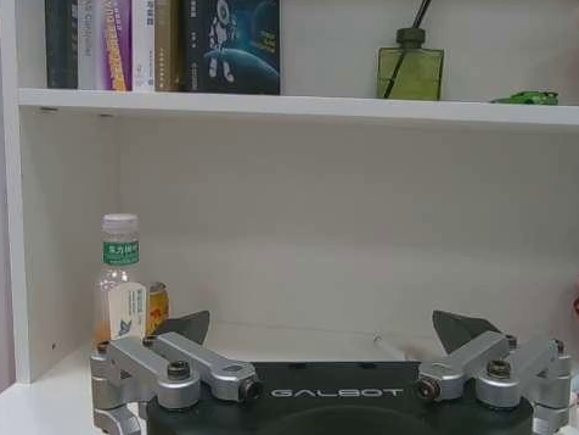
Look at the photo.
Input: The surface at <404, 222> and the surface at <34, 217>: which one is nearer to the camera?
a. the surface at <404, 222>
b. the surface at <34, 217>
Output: b.
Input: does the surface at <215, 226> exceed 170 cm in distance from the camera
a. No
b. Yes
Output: a.
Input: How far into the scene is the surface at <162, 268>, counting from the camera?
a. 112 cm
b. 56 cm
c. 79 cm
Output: c.
